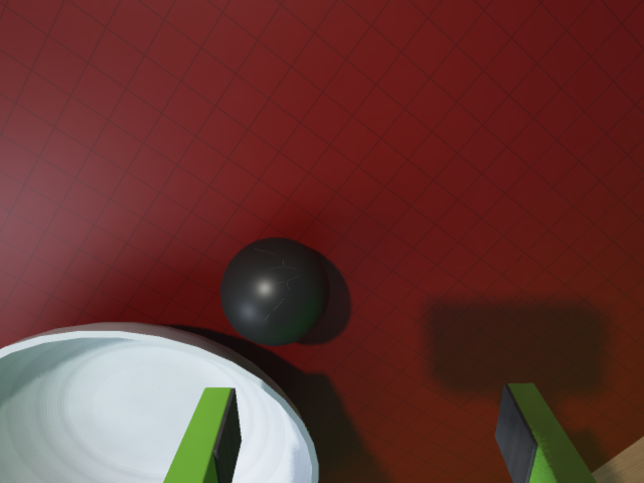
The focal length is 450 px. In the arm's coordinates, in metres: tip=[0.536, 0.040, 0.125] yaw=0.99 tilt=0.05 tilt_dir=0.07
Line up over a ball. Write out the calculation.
Ball: pixel (275, 291)
Going straight down, the gripper lands at: (354, 288)
Gap right in the picture ≈ -0.031 m
Gap up in the picture ≈ 0.025 m
Picture right, in the arm's axes = (cos(yaw), sin(yaw)) = (cos(0.99), sin(0.99)) = (0.549, 0.836)
Picture up, in the arm's axes = (-sin(yaw), cos(yaw)) = (-0.836, 0.549)
Move = gap right · picture right + gap up · picture up = -0.031 · (0.549, 0.836) + 0.025 · (-0.836, 0.549) = (-0.038, -0.012) m
Target = tip + move = (0.536, 0.040) + (-0.038, -0.012) = (0.498, 0.028) m
Distance to move = √((-0.038)² + (-0.012)²) = 0.040 m
Lined up before moving (within 0.02 m)? 0.040 ≥ 0.02, so no
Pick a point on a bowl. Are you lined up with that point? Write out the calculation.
Bowl: pixel (108, 410)
Going straight down, the gripper lands at: (354, 288)
Gap right in the picture ≈ -0.122 m
Gap up in the picture ≈ -0.063 m
Picture right, in the arm's axes = (cos(yaw), sin(yaw)) = (cos(0.99), sin(0.99)) = (0.549, 0.836)
Picture up, in the arm's axes = (-sin(yaw), cos(yaw)) = (-0.836, 0.549)
Move = gap right · picture right + gap up · picture up = -0.122 · (0.549, 0.836) + (-0.063) · (-0.836, 0.549) = (-0.014, -0.137) m
Target = tip + move = (0.536, 0.040) + (-0.014, -0.137) = (0.522, -0.097) m
Distance to move = √((-0.014)² + (-0.137)²) = 0.138 m
Lined up (within 0.02 m)? 0.138 ≥ 0.02, so no
